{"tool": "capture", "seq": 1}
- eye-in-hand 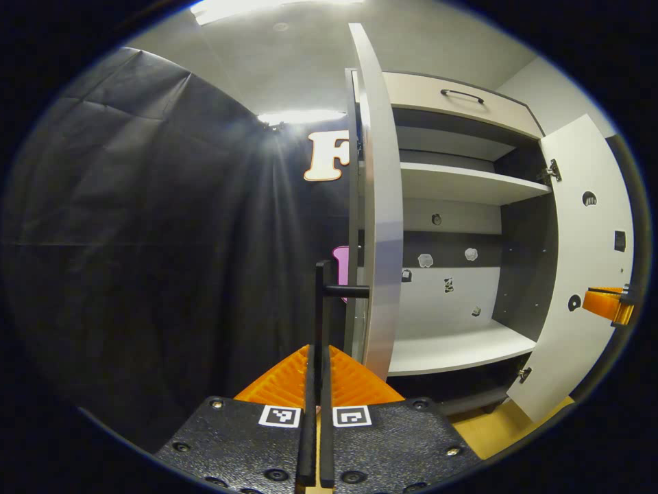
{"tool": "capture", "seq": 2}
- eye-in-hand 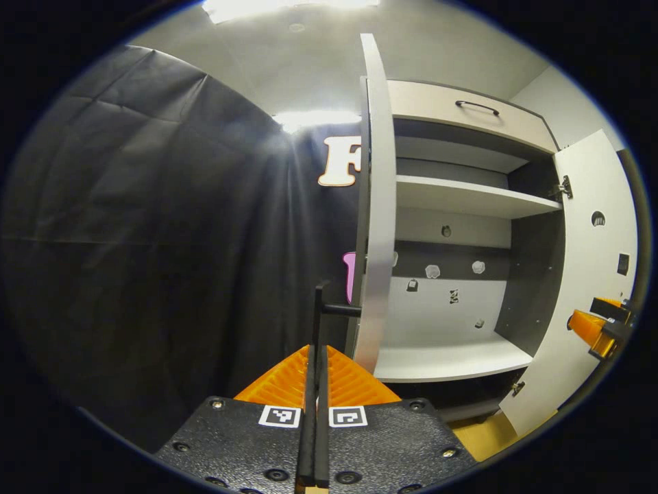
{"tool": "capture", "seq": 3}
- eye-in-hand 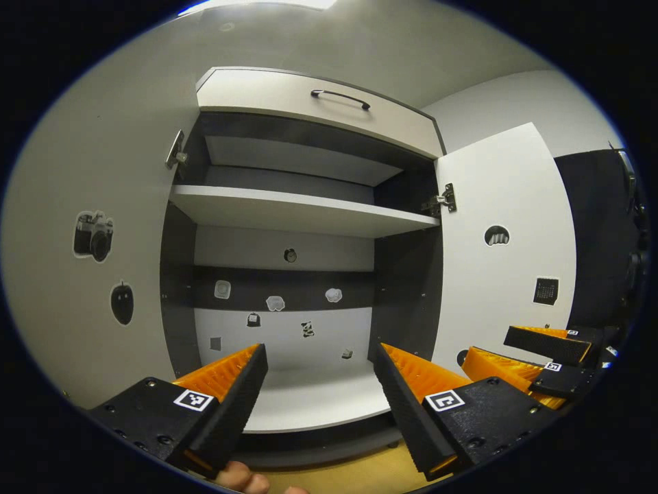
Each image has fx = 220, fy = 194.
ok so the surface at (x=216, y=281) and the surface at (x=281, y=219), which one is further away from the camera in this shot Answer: surface at (x=216, y=281)
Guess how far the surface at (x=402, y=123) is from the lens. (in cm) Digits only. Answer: 33.6
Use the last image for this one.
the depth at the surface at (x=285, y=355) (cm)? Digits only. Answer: 49.8
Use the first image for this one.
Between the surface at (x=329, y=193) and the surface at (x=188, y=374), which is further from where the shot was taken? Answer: surface at (x=329, y=193)
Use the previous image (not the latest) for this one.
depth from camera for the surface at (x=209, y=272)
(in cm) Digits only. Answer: 57.4
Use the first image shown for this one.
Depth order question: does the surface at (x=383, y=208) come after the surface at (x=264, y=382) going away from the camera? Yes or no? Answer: yes
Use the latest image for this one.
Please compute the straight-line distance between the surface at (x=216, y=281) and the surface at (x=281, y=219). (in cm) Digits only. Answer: 24.4
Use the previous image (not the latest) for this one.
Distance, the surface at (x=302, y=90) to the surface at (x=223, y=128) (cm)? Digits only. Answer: 88.8
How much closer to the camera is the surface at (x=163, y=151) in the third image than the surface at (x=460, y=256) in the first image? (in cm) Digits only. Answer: 40.3
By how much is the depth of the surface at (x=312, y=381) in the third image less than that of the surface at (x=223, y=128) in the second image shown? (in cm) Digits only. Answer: 9.1
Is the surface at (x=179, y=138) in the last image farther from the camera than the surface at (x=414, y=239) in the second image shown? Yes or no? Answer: no
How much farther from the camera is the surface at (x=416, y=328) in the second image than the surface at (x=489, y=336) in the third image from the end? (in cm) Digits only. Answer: 14.7
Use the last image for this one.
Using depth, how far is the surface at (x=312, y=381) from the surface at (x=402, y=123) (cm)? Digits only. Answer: 68.5
